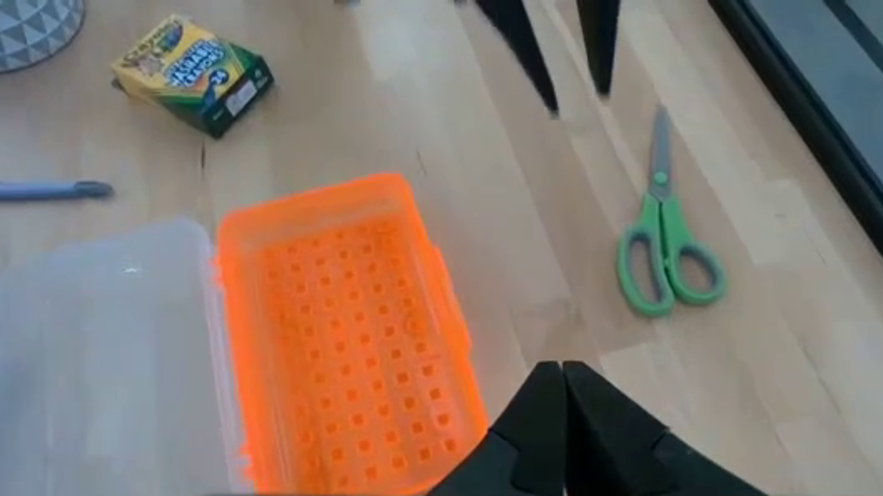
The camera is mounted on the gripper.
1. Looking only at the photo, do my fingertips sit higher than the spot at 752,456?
yes
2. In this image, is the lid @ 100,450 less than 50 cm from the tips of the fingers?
yes
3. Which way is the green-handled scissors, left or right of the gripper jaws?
right
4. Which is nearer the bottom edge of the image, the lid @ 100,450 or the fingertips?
the lid @ 100,450
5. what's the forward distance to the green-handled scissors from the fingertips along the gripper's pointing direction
31.2 cm
